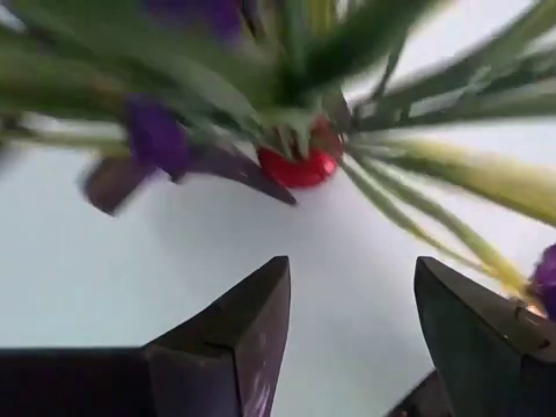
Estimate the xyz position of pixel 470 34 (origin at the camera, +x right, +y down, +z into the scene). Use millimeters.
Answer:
(170, -154, 313)

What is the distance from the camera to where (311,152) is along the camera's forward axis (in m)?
0.237

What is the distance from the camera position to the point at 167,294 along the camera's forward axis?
0.329 metres

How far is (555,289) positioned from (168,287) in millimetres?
342

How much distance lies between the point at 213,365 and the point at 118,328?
0.316m

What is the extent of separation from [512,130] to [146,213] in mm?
327

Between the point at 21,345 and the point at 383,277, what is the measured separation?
310 mm

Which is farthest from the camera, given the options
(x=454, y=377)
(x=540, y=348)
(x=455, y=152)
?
(x=455, y=152)

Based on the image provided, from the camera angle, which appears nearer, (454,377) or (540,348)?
(540,348)

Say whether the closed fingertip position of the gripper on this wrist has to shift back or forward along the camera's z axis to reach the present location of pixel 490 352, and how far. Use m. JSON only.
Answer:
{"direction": "back", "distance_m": 0.044}

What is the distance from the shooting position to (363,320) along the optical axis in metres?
0.321

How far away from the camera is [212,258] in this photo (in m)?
0.326

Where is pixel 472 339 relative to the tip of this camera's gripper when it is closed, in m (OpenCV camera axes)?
(0.015, 0.007, -0.038)

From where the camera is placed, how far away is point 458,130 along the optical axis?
314 millimetres

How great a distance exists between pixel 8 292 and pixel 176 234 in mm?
145

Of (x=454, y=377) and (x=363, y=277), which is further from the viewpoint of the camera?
(x=363, y=277)

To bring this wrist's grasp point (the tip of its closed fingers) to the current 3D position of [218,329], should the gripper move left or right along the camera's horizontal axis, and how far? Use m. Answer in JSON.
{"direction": "left", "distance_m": 0.033}

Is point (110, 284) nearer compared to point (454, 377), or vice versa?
point (454, 377)

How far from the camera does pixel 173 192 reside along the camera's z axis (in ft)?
1.068

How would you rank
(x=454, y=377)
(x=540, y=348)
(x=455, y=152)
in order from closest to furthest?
(x=540, y=348), (x=454, y=377), (x=455, y=152)

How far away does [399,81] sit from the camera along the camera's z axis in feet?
1.032

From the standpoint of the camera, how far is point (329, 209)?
32.1 centimetres

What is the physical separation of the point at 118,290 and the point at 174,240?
0.063 m

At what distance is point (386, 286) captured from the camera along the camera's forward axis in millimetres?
320

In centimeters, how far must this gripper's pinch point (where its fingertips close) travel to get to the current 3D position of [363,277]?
22.4

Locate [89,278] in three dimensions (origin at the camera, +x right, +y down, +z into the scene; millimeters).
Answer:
(-156, 59, 331)

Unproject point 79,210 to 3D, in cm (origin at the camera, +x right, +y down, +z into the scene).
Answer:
(-16.3, 0.2, 32.9)
